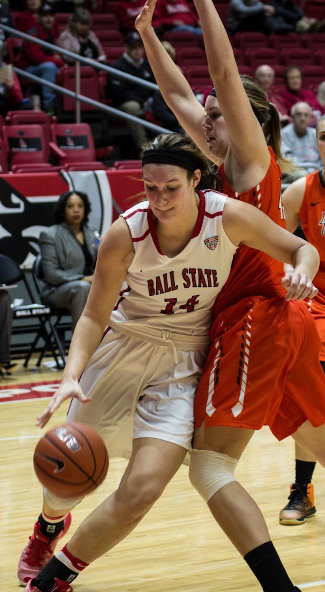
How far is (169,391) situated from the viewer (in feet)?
9.86

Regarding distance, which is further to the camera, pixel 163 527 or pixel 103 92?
pixel 103 92

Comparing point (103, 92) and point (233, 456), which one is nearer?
point (233, 456)

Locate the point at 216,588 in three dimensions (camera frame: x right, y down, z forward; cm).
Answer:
(21, 112, 326)

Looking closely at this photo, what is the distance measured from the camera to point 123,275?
2.92 m

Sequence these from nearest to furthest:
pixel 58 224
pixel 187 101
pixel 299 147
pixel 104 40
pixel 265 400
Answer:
pixel 265 400
pixel 187 101
pixel 58 224
pixel 299 147
pixel 104 40

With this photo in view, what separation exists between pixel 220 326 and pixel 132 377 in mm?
378

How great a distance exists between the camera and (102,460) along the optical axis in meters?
2.68

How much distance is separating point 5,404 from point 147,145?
4.34 metres

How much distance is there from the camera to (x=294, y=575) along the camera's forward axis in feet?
11.0

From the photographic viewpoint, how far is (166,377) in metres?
3.05

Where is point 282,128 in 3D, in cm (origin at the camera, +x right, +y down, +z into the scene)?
(154, -214, 1082)

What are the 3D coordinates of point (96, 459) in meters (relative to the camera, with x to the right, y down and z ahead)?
(-0.21, 0.51, 2.65)

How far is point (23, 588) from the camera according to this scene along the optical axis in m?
3.27

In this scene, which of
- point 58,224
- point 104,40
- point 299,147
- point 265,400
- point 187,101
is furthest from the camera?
point 104,40

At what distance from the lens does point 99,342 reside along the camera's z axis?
2.98m

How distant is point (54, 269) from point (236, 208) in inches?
215

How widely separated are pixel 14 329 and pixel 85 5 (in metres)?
6.43

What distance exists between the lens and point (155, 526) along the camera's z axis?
4008 millimetres

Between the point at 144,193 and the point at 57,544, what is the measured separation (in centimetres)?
171

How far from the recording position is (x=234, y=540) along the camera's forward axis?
8.95 feet

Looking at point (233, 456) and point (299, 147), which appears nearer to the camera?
point (233, 456)

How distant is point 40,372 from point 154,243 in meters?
5.50
